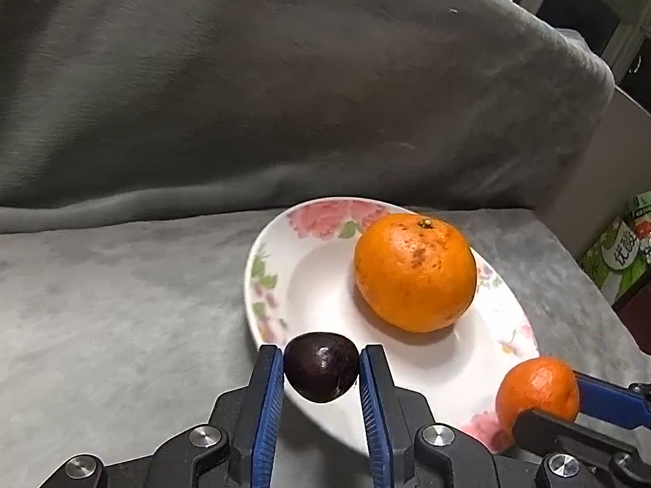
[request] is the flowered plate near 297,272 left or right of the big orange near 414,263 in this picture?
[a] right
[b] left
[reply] b
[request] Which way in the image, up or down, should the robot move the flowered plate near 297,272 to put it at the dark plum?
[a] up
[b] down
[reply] b
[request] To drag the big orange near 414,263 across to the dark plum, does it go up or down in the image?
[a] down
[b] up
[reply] a
